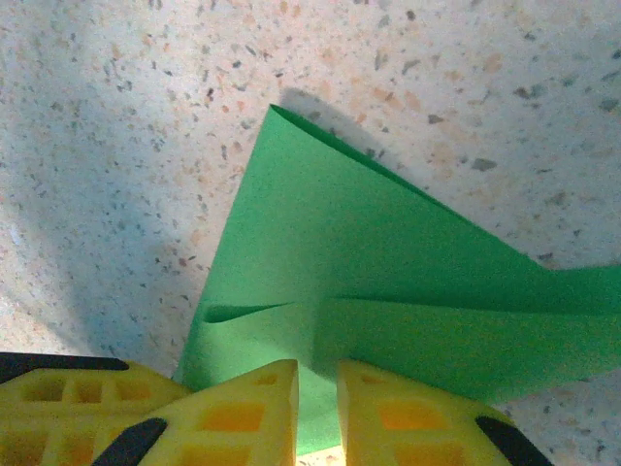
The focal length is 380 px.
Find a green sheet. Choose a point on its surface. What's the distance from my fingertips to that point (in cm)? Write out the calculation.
Where the fingertips would meet: pixel (317, 378), depth ~ 9.3 cm
Green sheet: pixel (340, 262), depth ~ 8.4 cm
Forward = object depth - fingertip depth = 8.4 - 9.3 = -0.9 cm
Right of the fingertips ~ 0.5 cm
Down from the fingertips ~ -2.9 cm
Total distance = sqrt(forward**2 + right**2 + down**2) = sqrt((-0.9)**2 + 0.5**2 + (-2.9)**2) = 3.1 cm
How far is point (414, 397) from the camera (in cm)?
7.0
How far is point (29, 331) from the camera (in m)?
0.191
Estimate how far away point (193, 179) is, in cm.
10.3
